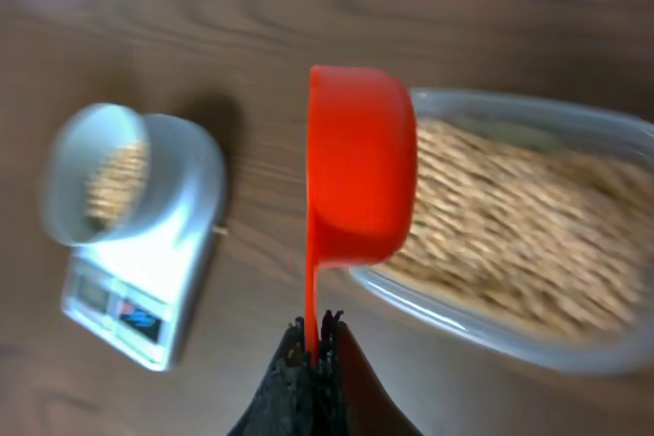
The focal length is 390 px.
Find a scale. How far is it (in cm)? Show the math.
Location: (133, 271)
Edge pixels: (112, 345), (181, 119)
Span in pixels = sqrt((181 - 112)^2 + (345 - 119)^2) = 236 px
Real span: about 22.1 cm
Distance = focal length * real span / span in pixels = 390 * 22.1 / 236 = 36.5 cm
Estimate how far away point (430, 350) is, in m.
0.258
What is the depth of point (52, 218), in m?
0.332
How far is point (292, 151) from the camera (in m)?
0.335
